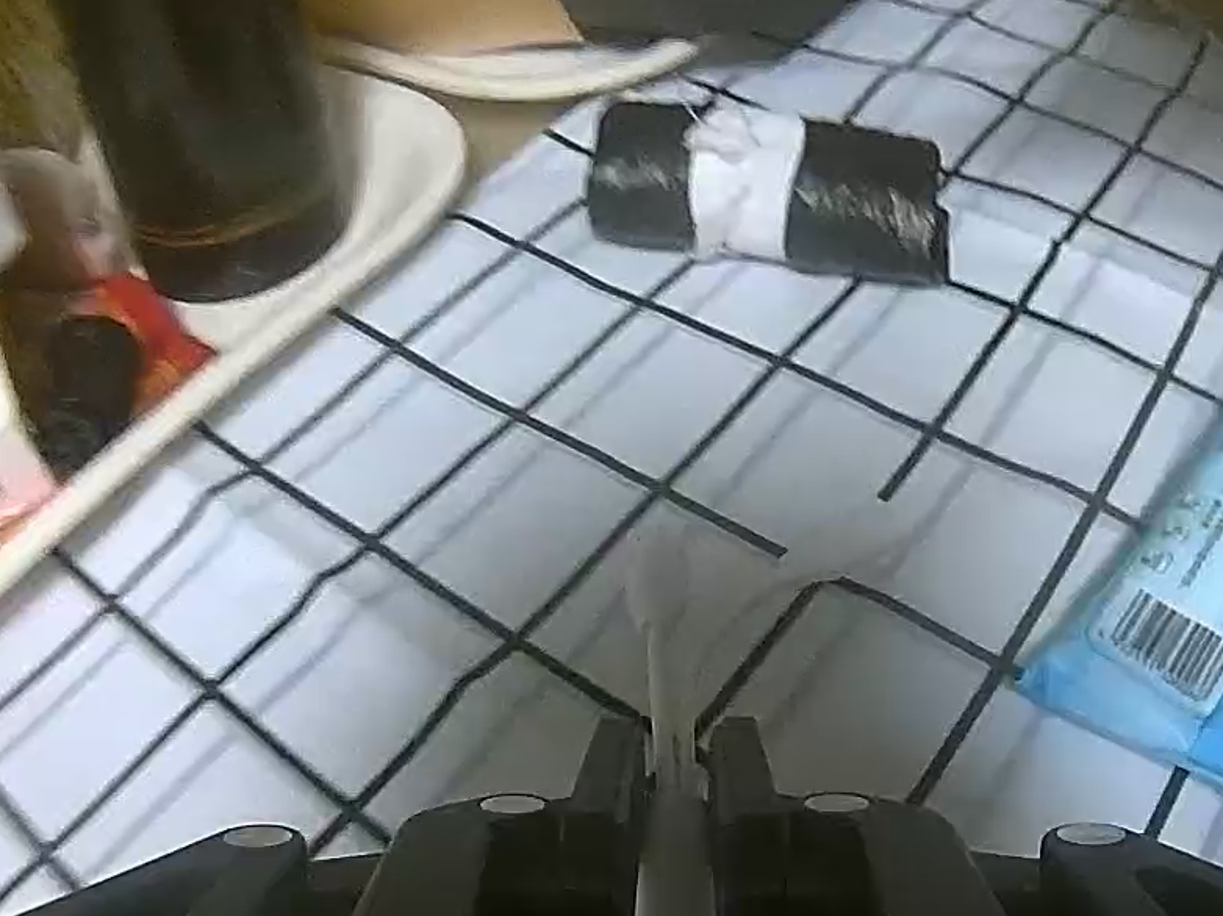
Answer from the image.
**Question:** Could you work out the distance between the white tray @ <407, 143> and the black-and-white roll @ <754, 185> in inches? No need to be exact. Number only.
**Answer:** 4

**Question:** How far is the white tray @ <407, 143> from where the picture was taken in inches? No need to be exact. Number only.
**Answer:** 13

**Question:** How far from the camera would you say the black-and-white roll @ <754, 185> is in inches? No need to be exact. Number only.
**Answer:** 11

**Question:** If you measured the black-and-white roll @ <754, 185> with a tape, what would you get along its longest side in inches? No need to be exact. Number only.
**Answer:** 3

